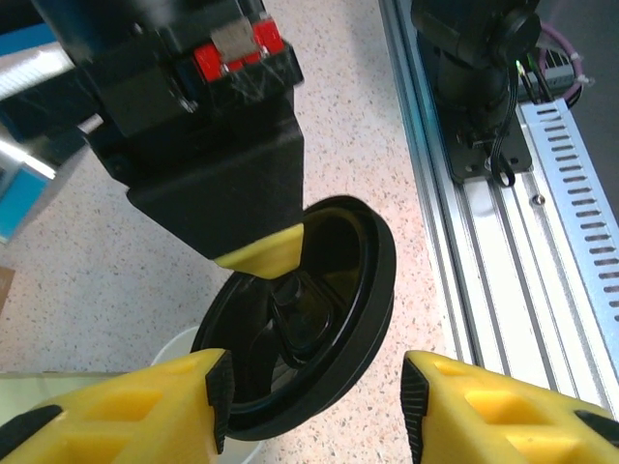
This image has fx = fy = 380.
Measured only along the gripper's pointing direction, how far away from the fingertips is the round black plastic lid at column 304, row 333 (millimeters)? 36 millimeters.
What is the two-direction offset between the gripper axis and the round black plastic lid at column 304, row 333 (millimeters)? Left by 4 millimeters; down by 21 millimeters.
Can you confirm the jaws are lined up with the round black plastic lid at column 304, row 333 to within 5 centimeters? Yes.
